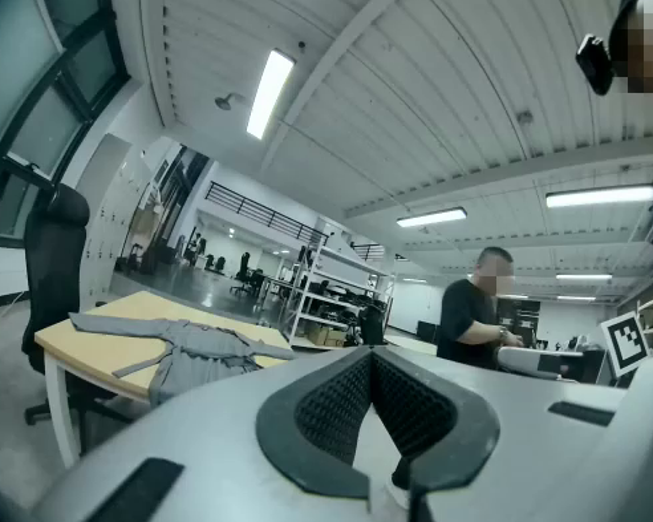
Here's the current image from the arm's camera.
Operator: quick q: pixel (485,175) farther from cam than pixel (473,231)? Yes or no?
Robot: No.
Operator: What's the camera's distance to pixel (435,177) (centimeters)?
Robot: 219
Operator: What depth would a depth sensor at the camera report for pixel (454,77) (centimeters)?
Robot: 98
